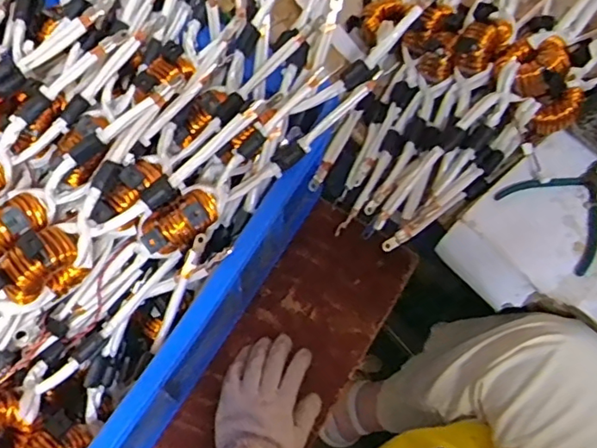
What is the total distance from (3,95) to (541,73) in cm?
59.0

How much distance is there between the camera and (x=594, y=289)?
620 millimetres

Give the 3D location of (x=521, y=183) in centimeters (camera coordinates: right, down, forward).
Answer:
(27.3, -4.9, 67.7)

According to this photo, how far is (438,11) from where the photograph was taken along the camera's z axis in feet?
2.368

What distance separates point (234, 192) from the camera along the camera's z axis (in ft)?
1.851

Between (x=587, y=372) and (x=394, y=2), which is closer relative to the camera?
(x=587, y=372)

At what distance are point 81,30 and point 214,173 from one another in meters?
0.206

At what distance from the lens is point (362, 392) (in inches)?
33.79

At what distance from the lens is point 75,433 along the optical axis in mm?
510

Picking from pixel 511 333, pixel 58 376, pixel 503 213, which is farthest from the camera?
pixel 503 213

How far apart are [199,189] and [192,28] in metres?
0.216

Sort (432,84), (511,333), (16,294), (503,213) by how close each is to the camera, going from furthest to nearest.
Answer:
(432,84) > (503,213) > (511,333) > (16,294)

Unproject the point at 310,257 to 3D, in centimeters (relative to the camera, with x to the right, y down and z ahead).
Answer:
(1.6, 4.6, 75.7)

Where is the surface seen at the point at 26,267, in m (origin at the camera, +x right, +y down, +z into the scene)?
(-0.235, 0.038, 0.466)

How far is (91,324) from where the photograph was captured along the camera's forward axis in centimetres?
54.4

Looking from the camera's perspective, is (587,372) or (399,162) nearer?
(587,372)

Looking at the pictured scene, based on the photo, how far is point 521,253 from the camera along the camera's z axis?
24.98 inches

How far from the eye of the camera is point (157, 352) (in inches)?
20.97

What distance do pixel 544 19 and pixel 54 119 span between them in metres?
0.591

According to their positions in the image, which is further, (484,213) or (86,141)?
(484,213)

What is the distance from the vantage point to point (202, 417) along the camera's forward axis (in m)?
0.659

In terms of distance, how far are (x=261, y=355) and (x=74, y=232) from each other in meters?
0.281

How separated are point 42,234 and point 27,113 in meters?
0.132
